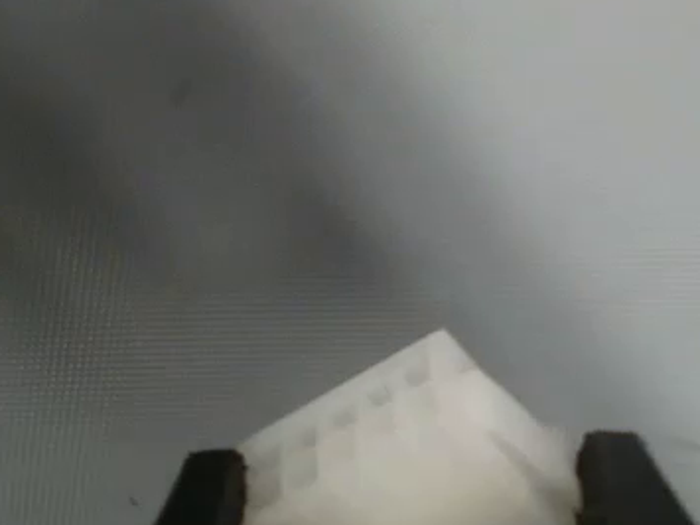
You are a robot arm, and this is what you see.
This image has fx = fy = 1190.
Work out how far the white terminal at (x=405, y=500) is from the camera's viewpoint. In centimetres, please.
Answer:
11.5 cm
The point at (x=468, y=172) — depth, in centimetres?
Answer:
15.3 cm
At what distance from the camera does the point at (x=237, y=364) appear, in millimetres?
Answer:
162 mm
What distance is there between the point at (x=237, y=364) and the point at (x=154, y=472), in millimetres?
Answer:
20 mm
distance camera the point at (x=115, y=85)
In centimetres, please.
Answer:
14.5 cm
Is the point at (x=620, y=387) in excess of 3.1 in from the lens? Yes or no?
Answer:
Yes
